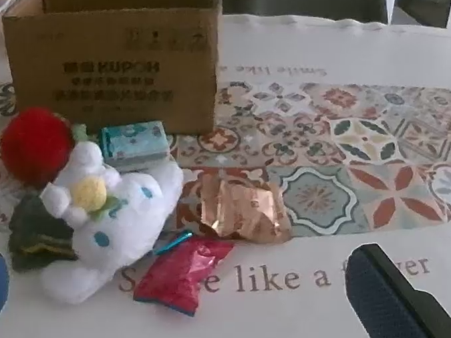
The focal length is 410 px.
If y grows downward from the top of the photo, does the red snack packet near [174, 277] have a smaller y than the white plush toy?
no
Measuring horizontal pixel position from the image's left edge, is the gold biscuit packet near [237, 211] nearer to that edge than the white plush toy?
no
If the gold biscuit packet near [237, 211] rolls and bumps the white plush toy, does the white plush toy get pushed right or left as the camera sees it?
left
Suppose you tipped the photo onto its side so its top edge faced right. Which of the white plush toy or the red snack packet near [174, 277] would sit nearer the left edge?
the red snack packet
